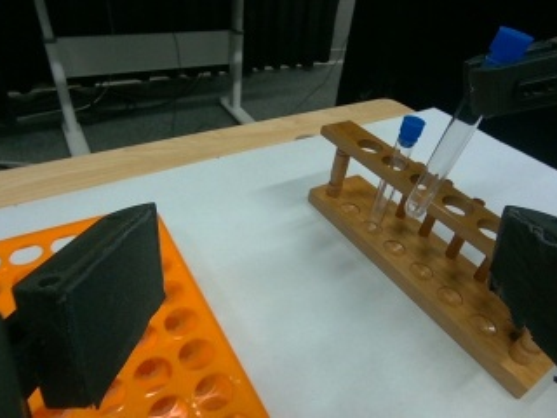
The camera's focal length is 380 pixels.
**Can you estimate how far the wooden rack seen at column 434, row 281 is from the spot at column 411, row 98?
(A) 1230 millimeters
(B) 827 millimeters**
A

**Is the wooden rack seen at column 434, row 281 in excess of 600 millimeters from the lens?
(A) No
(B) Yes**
A

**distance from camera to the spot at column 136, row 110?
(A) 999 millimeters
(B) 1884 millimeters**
B

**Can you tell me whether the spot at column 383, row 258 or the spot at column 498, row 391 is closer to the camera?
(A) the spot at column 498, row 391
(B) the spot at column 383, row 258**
A

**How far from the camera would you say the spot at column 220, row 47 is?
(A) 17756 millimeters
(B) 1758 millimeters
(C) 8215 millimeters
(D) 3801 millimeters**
B

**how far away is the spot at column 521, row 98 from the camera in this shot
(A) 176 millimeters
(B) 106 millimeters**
A

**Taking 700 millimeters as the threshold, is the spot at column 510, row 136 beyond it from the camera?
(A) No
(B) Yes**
B

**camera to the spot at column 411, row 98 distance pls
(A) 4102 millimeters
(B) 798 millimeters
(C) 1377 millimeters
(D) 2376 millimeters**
C

